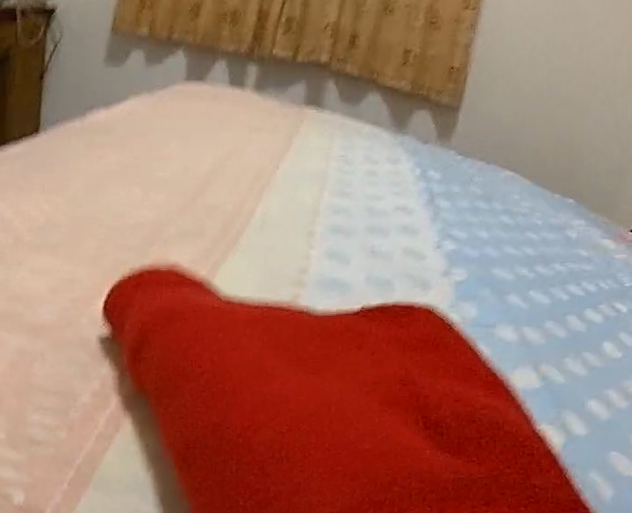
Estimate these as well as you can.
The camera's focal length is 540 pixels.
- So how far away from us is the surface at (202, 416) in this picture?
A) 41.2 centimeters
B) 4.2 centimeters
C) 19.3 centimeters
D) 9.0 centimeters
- C
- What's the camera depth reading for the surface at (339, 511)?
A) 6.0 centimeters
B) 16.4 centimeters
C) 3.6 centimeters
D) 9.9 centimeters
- B
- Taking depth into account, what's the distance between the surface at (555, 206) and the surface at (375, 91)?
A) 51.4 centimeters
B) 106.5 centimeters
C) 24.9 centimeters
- B
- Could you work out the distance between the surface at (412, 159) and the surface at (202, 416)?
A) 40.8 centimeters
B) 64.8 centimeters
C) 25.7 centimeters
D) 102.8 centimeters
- D
